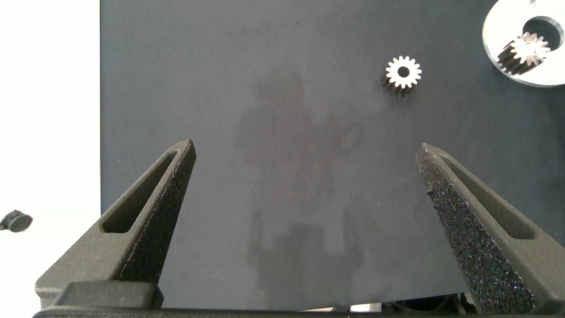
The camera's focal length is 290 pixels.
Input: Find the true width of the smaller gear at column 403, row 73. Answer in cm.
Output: 4.5 centimeters
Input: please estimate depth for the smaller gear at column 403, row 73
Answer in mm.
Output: 363 millimeters
